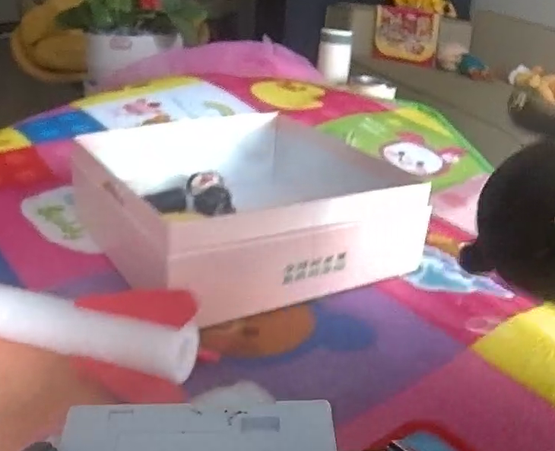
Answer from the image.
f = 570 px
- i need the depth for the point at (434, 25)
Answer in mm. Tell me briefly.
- The camera is separated from the point at (434, 25) by 2025 mm.
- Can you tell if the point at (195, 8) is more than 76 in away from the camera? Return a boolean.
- False
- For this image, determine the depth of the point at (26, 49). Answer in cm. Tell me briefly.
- The camera sees the point at (26, 49) at a depth of 188.0 cm.
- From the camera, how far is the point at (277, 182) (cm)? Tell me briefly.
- Looking through the camera, the point at (277, 182) is about 53.2 cm away.
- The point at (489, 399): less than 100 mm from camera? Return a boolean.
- False
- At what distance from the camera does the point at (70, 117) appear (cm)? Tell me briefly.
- The range from the camera to the point at (70, 117) is 66.0 cm.
